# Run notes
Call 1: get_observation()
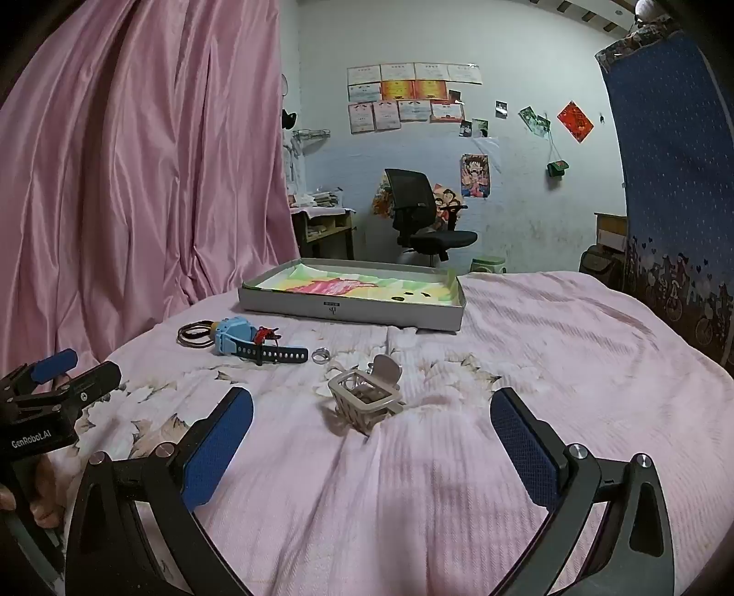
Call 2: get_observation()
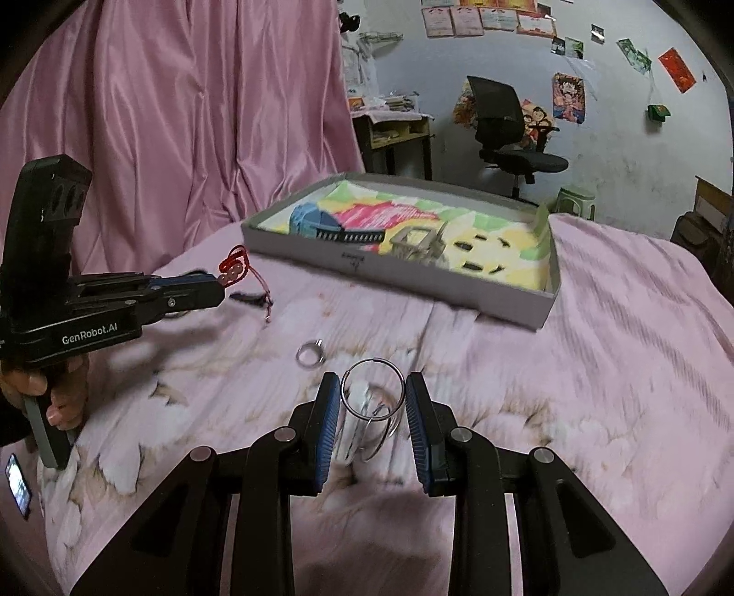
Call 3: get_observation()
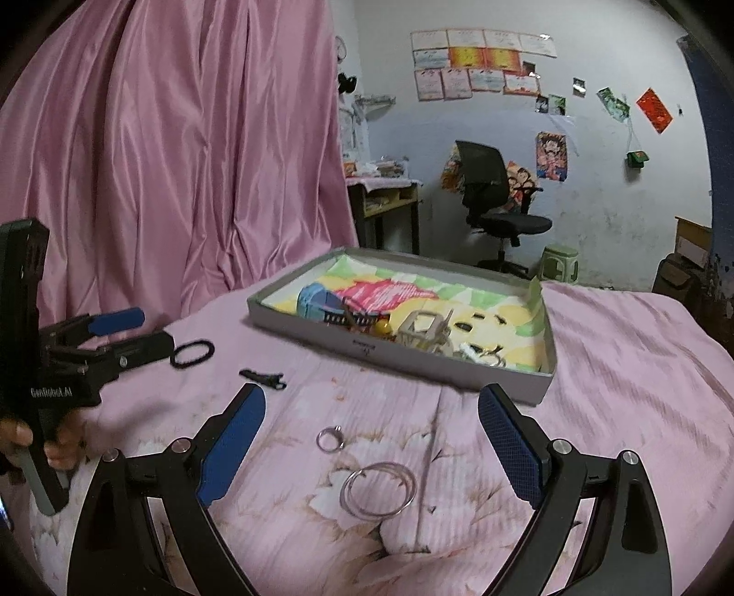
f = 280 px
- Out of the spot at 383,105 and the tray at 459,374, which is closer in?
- the tray at 459,374
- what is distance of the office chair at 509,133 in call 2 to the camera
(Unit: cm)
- about 132.8 centimeters
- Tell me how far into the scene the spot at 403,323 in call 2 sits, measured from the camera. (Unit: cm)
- about 22.0 centimeters
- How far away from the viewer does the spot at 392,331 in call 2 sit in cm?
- about 21.3 centimeters
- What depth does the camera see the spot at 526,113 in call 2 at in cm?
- about 135.9 centimeters
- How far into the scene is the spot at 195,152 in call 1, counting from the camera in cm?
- about 80.4 centimeters
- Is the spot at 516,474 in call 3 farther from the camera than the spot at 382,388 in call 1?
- no
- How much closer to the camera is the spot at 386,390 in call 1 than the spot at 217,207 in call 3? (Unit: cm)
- 58.3 centimeters
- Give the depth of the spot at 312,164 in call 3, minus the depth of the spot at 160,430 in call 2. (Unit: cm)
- 86.3 centimeters
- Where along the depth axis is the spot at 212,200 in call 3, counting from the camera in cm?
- about 76.9 centimeters
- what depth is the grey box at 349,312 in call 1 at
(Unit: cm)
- about 38.9 centimeters
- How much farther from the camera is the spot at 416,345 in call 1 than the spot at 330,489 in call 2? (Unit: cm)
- 19.5 centimeters
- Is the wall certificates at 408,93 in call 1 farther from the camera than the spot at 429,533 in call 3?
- yes
